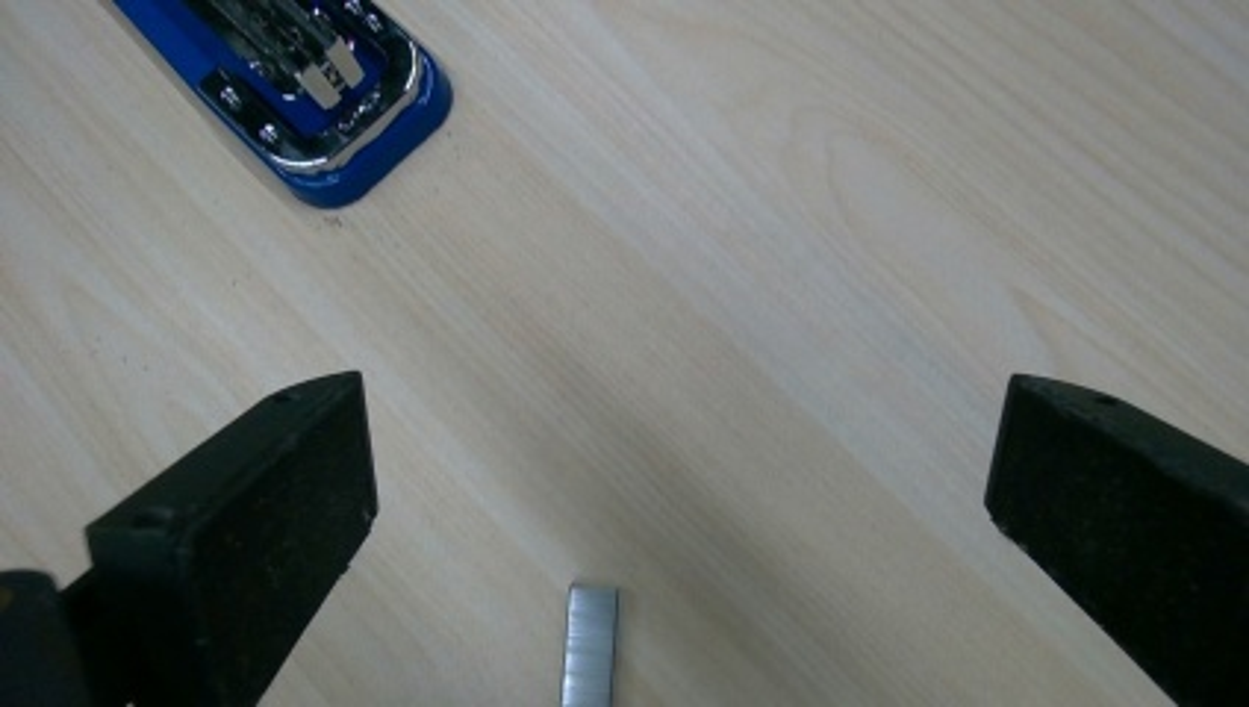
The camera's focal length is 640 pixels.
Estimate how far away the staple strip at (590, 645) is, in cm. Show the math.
True span ≈ 1.3 cm
Endpoints: (563, 644), (613, 647)
Apparent span = √((613 − 563)² + (647 − 644)²) = 50 px
Depth = focal length × true span / apparent span = 640 × 1.3 / 50 = 16.6 cm
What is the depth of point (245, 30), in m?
0.165
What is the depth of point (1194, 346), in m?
0.182
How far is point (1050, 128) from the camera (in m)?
0.195
